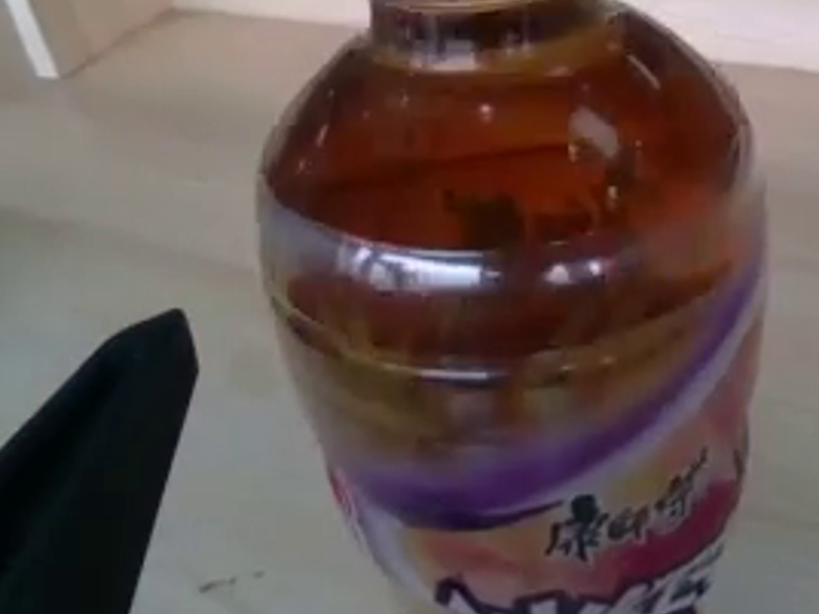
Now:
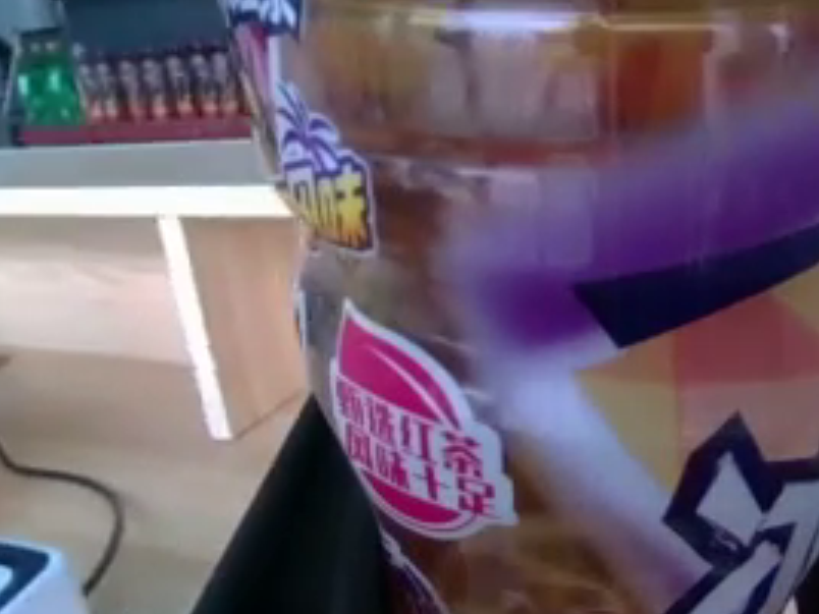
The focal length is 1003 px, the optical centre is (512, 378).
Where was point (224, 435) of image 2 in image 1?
[50, 74]
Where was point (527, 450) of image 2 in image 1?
moved
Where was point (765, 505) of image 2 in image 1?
on the gripper
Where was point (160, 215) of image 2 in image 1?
out of view
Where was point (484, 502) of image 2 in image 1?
moved
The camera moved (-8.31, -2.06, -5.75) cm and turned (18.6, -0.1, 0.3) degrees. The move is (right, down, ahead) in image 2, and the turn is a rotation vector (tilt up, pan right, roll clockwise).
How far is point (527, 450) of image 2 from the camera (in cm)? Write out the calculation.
In image 1: it moved, so can't triangulate
Estimated depth ~ 7.5 cm
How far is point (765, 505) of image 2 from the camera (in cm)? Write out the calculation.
In image 1: it moves with the camera, so can't triangulate
Estimated depth ~ 7.9 cm
